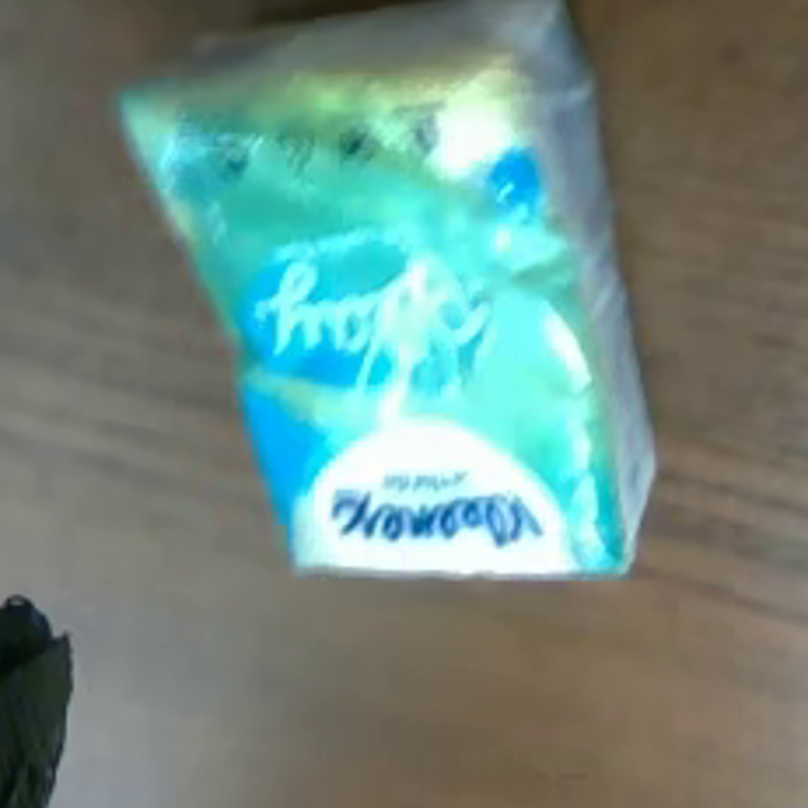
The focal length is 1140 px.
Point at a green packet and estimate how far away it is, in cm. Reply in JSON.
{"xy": [365, 141], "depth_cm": 12.6}
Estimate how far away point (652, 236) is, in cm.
15.5
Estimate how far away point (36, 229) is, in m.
0.183
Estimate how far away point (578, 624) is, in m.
0.190
